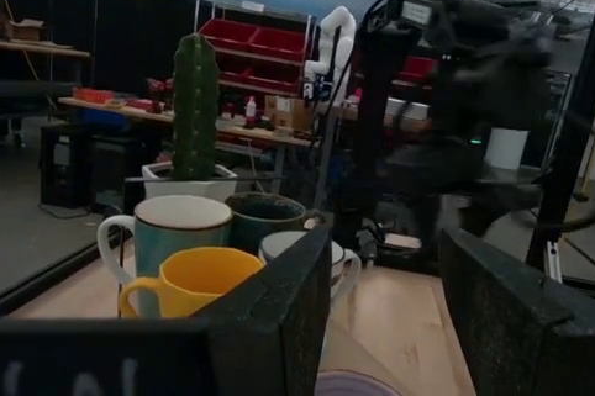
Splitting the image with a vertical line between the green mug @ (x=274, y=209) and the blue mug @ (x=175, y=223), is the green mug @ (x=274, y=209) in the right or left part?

right

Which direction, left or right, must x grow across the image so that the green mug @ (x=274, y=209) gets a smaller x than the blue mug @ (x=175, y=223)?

left

